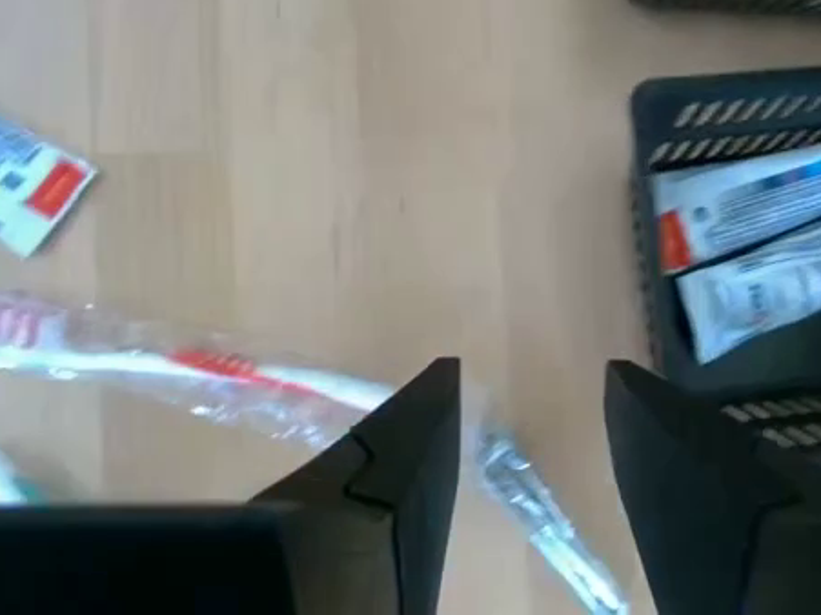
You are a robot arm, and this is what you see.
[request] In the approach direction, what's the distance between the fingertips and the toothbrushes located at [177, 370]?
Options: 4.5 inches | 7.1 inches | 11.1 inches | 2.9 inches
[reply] 2.9 inches
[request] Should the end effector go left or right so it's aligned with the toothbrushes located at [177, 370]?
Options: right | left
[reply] left
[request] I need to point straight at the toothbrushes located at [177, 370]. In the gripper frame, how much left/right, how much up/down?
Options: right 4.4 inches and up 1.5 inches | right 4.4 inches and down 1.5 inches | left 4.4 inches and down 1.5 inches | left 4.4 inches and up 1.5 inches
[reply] left 4.4 inches and down 1.5 inches
